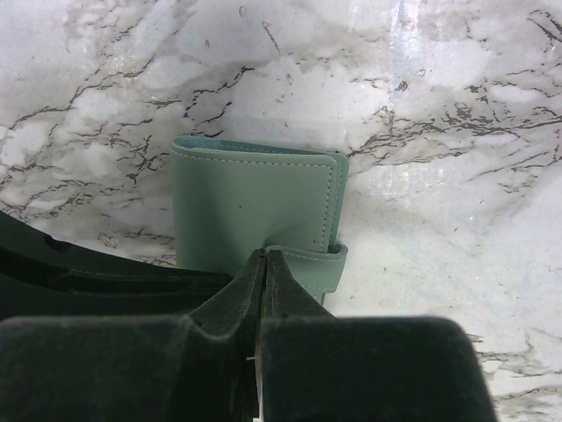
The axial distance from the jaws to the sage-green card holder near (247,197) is 0.016 m.
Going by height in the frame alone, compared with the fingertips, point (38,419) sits lower.
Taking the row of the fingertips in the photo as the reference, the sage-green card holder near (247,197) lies above it.
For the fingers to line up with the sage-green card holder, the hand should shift 0.009 m to the left.
